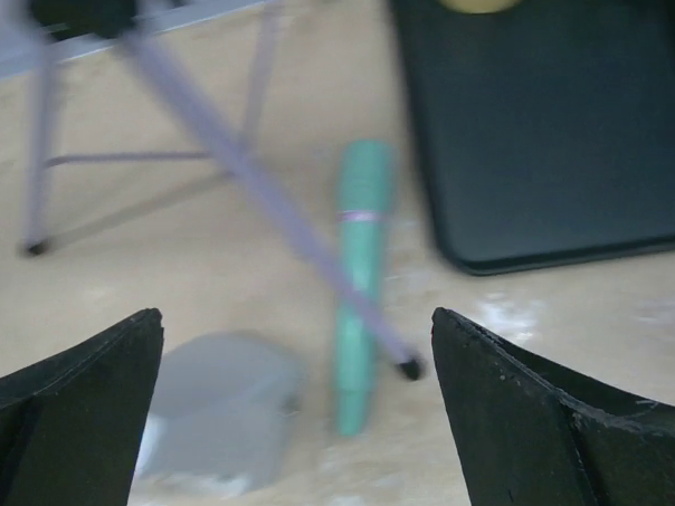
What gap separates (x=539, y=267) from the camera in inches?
15.71

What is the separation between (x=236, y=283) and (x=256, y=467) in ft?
0.51

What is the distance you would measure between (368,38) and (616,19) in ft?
0.72

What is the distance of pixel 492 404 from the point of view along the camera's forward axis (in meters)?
0.10

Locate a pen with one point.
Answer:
[362,277]

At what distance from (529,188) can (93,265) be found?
39.9 centimetres

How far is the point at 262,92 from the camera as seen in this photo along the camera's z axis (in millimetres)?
469

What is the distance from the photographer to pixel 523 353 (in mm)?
105

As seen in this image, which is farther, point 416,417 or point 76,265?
point 76,265

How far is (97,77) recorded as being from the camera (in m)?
0.49

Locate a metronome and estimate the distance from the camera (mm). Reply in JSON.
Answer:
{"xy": [225, 411], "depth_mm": 350}

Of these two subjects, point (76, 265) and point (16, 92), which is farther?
point (16, 92)

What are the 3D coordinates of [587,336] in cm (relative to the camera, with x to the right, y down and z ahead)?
(19.2, 6.5, 38.8)

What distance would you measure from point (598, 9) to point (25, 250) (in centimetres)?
58.4

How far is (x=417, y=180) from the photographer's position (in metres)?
0.43

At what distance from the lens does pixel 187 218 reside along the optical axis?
0.45 meters

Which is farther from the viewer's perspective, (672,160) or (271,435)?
(672,160)

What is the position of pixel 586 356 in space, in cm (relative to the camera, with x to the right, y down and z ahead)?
(19.0, 8.0, 38.5)

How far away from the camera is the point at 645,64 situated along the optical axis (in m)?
0.44
